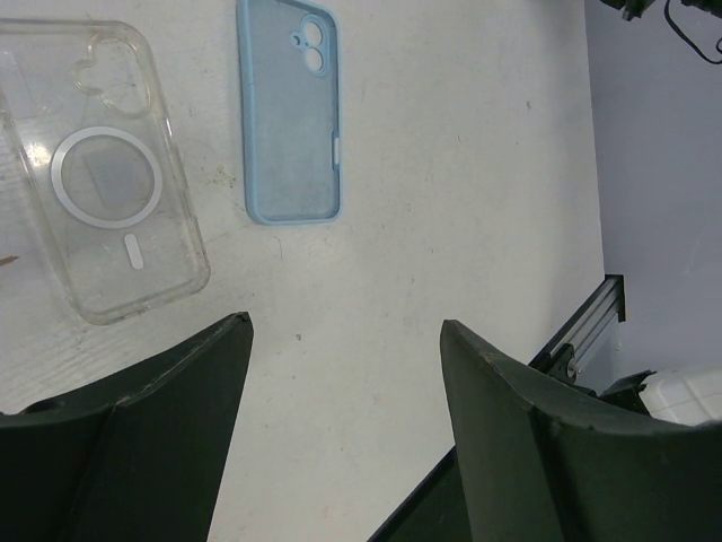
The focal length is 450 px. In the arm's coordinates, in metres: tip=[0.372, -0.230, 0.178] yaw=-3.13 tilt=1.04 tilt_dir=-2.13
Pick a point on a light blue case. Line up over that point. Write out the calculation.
Light blue case: pixel (287, 36)
Going straight down, the gripper lands at: (173, 287)
Offset right in the image ≈ 0.076 m
Offset up in the image ≈ 0.169 m
Image right, in the arm's axes = (cos(yaw), sin(yaw)) = (cos(-3.13), sin(-3.13)) = (-1.000, -0.012)
Image up, in the arm's axes = (-sin(yaw), cos(yaw)) = (0.012, -1.000)
Move = offset right × image right + offset up × image up = 0.076 × (-1.000, -0.012) + 0.169 × (0.012, -1.000) = (-0.074, -0.170) m
New position = tip + move = (0.372, -0.230) + (-0.074, -0.170) = (0.298, -0.400) m
Length of the move = √((-0.074)² + (-0.170)²) = 0.185 m
Lined up to begin with (within 0.02 m)? 0.185 ≥ 0.02, so no
